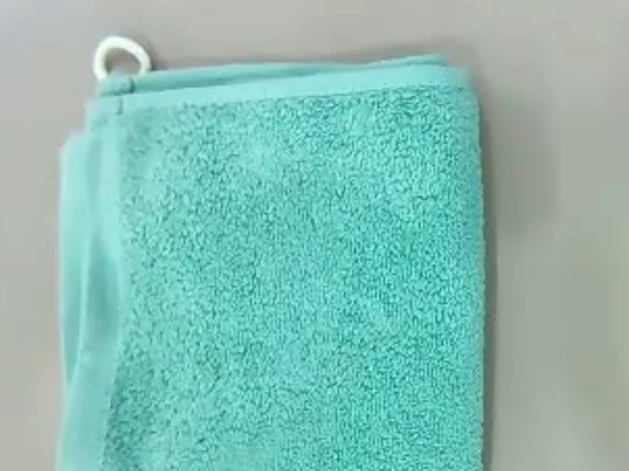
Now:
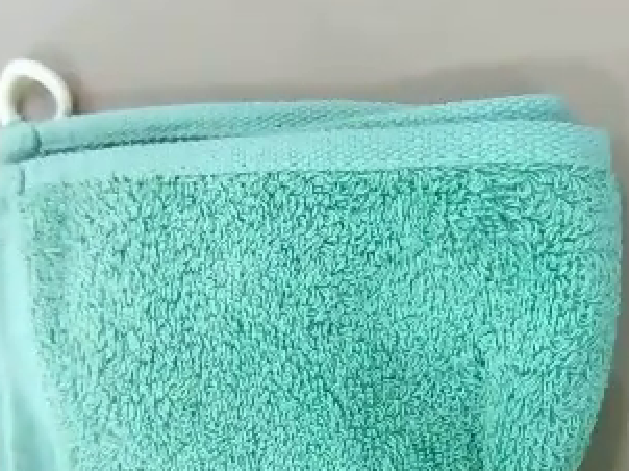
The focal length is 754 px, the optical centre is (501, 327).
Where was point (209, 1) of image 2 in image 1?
out of view
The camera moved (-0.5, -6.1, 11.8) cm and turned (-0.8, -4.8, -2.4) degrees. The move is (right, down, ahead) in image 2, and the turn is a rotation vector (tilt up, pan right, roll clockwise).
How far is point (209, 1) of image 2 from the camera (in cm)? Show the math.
In image 1: out of view, so can't triangulate
Depth by eye ~ 16.5 cm
